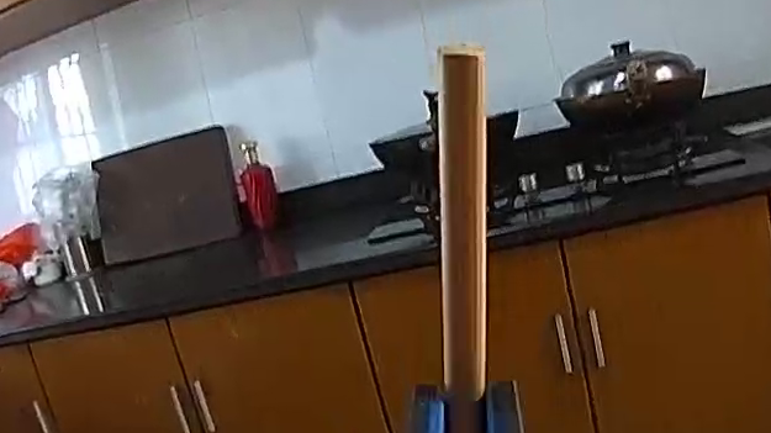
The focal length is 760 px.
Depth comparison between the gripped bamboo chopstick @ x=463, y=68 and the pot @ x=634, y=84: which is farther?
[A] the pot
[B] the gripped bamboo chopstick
[A]
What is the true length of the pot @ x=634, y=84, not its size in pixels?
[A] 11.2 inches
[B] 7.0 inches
[A]
